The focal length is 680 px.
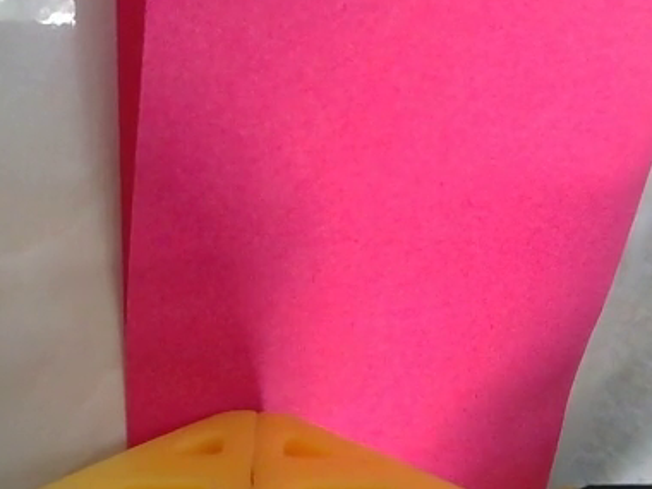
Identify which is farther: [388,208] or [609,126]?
[609,126]

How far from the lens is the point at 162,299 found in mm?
69

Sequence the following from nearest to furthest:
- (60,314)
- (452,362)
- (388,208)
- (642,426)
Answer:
(60,314) → (388,208) → (452,362) → (642,426)

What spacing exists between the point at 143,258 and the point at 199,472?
0.081 feet

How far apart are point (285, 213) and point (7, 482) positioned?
0.132 feet

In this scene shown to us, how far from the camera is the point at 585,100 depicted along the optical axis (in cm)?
10.1

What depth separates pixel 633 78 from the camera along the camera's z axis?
0.354ft

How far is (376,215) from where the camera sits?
8.4 centimetres

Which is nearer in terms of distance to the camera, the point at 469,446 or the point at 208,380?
the point at 208,380

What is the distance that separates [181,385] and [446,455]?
0.059 metres

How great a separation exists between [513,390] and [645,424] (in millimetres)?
69

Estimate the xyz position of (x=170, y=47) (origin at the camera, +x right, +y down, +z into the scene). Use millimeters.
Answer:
(-14, -18, 58)

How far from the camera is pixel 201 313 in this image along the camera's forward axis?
2.86 inches

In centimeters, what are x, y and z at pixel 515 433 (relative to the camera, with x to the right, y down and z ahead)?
(3.4, 3.4, 13.0)

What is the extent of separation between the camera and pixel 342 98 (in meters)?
0.073

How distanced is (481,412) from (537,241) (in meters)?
0.031

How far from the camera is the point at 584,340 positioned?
134mm

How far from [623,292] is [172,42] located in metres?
0.108

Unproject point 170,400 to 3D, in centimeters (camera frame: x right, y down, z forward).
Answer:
(-1.8, 1.8, 7.6)

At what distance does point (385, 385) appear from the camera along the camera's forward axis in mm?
98

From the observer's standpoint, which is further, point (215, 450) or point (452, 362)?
point (452, 362)

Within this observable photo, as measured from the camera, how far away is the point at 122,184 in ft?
0.204

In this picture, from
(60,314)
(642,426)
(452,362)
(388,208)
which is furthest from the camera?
(642,426)
